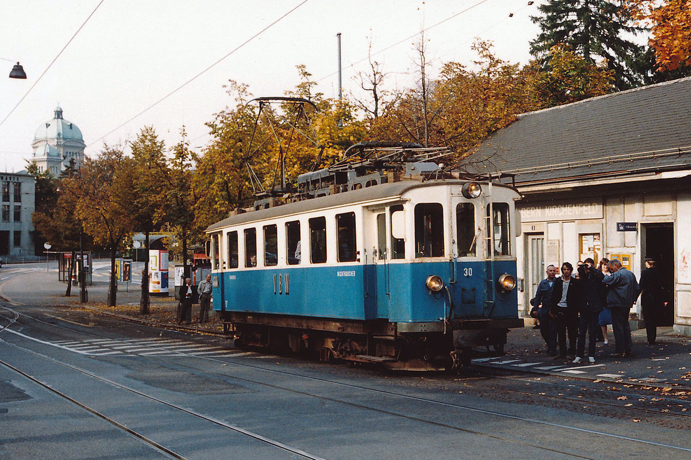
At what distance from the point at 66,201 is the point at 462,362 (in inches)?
1466

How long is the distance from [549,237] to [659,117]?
4291 mm

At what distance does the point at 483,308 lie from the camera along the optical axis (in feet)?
42.0

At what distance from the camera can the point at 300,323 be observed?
607 inches

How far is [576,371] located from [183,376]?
6.58 meters

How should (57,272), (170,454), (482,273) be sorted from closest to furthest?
(170,454), (482,273), (57,272)

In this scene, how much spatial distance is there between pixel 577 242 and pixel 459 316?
9.81 m

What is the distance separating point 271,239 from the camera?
54.2 feet

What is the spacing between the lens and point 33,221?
199 feet

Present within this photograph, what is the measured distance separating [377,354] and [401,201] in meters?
2.72

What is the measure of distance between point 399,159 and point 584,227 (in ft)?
26.9

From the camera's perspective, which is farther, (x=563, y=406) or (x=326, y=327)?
(x=326, y=327)

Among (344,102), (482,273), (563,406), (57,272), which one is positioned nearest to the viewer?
(563,406)

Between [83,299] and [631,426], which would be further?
[83,299]

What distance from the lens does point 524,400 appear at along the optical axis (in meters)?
10.5

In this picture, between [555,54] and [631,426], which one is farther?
[555,54]

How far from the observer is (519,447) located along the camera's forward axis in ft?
25.0

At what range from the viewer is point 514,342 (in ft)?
59.6

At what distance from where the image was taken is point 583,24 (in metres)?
47.2

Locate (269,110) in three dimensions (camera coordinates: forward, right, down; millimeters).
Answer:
(28172, -2651, -4173)

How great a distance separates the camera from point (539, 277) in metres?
22.8

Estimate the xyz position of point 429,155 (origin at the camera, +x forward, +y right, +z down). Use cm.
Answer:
(1475, 155, -137)

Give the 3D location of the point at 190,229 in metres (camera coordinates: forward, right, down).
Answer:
(28.36, -5.45, -0.02)
